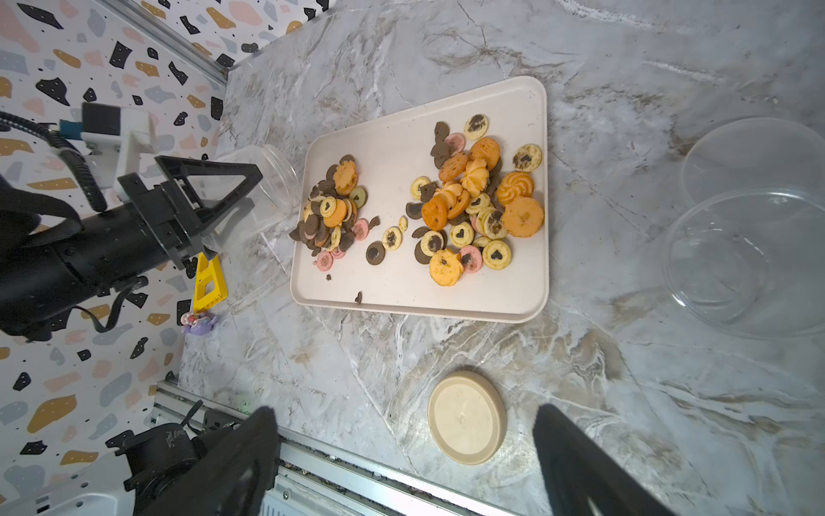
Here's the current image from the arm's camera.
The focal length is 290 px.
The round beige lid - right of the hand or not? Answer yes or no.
yes
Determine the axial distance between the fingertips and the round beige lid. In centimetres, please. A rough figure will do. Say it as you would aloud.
fourteen centimetres
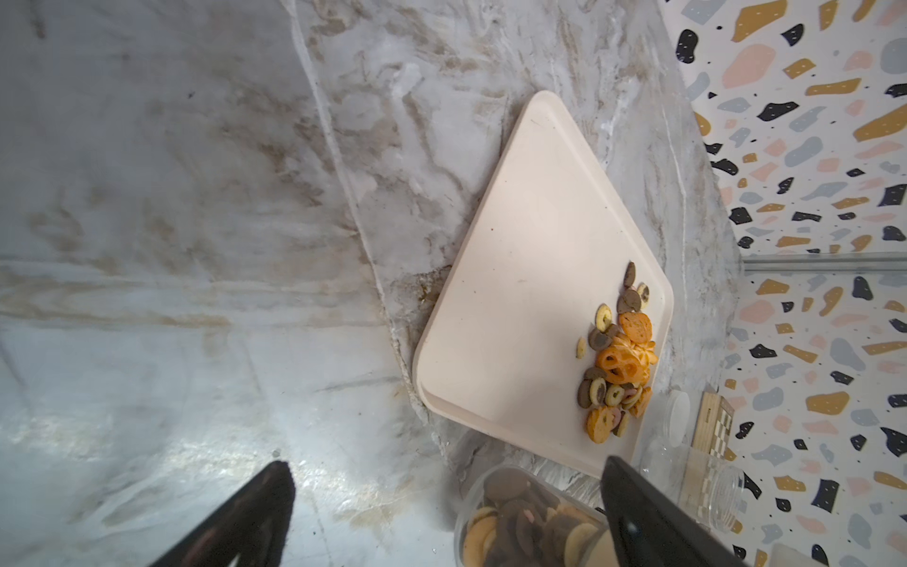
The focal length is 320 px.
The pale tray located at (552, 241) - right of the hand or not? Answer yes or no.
yes
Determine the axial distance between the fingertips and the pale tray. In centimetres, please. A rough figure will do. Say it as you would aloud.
twenty-three centimetres
